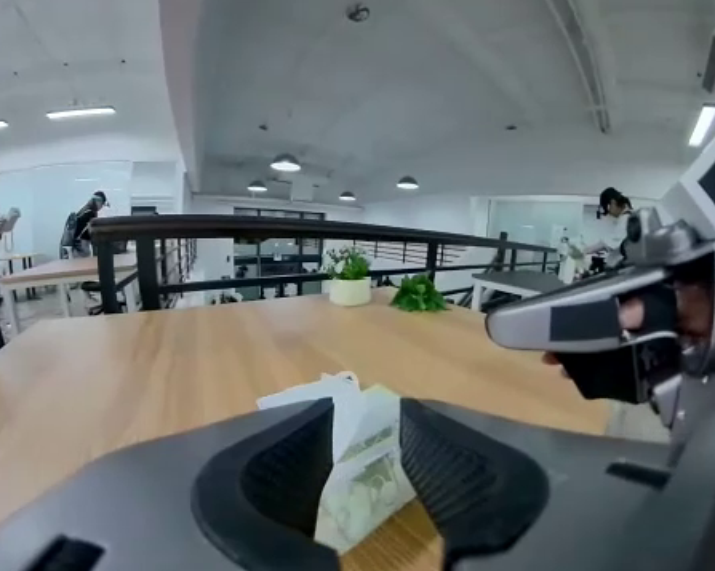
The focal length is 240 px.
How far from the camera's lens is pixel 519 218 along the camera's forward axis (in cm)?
512.6

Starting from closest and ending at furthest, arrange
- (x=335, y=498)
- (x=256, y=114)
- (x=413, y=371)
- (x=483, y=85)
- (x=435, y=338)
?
1. (x=335, y=498)
2. (x=413, y=371)
3. (x=435, y=338)
4. (x=483, y=85)
5. (x=256, y=114)

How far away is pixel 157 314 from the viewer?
1.707 ft

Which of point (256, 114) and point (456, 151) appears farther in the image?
point (456, 151)

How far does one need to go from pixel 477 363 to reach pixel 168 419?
0.468 metres

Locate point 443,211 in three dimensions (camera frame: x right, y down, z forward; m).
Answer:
(2.227, -1.913, 5.886)

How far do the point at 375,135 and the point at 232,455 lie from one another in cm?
555.6

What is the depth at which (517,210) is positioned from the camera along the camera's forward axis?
515.1 cm

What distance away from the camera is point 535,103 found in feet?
9.650

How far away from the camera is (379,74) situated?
282.3 centimetres

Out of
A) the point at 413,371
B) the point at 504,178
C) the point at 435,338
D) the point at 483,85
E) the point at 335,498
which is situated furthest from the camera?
the point at 504,178

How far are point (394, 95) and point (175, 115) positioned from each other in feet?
10.411

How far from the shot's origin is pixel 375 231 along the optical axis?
43.00 inches

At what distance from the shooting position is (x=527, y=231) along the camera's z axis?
4.977 m

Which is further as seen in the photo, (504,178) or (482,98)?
(504,178)

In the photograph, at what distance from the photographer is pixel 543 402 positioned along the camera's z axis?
0.272m

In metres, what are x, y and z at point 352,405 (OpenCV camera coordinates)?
(-0.005, 0.105, 0.199)

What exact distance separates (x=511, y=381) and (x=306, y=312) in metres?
0.492

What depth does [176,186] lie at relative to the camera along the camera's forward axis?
3786mm

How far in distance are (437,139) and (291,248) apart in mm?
4903

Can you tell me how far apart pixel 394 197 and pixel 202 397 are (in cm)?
678.5

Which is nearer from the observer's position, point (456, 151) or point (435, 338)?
point (435, 338)

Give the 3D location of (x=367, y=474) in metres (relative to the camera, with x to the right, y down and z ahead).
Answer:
(0.005, 0.120, 0.132)
